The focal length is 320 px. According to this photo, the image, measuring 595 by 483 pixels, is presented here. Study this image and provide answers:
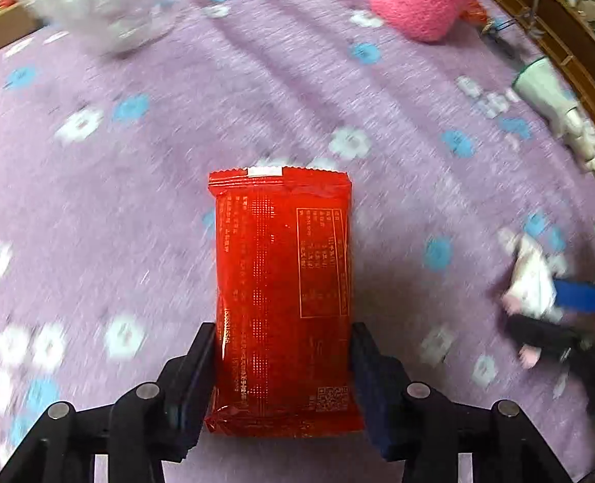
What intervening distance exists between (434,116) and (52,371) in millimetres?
259

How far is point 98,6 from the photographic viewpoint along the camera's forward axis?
13.7 centimetres

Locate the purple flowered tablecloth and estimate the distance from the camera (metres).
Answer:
(103, 220), 0.127 metres

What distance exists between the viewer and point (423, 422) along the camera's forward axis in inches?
2.49

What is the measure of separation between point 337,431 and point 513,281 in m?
0.132

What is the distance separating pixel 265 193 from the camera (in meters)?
0.119

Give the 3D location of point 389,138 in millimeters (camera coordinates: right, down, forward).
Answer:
(54, -60, 172)

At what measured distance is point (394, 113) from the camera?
179 mm

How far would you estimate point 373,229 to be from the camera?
152mm

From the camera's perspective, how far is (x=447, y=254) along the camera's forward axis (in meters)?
0.157

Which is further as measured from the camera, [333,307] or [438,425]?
[333,307]

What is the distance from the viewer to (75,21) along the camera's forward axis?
0.131 meters

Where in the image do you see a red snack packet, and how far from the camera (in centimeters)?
(285, 292), 11.1 centimeters

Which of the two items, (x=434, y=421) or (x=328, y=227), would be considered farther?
(x=328, y=227)

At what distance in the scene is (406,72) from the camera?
7.69 inches

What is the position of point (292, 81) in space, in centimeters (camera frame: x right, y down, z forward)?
(-0.2, -9.6, 17.2)

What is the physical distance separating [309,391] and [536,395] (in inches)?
6.31

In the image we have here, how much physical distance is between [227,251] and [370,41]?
0.635 ft
